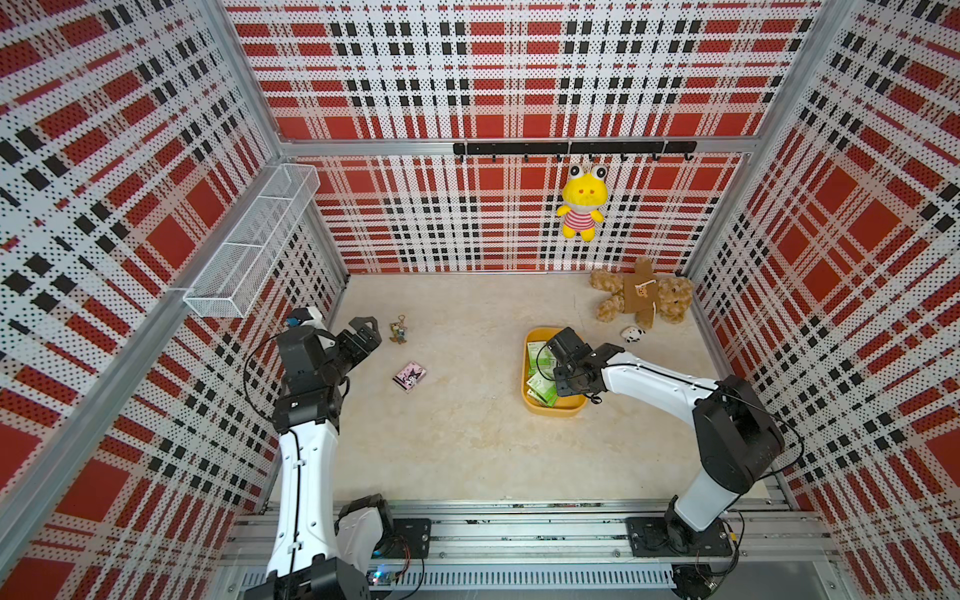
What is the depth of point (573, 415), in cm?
91.8
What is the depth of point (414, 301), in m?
1.18
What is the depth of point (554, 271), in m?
1.28
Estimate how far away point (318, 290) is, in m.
1.15
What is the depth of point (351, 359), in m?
0.67
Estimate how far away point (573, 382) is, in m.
0.75
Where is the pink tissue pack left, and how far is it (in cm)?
(412, 374), 97.1 cm
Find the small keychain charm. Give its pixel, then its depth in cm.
(399, 334), 107.0 cm
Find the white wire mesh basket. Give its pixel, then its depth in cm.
(228, 282), 70.4 cm
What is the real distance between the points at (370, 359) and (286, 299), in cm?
44.4
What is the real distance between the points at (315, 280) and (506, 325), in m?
0.60
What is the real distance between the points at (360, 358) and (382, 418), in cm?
29.9
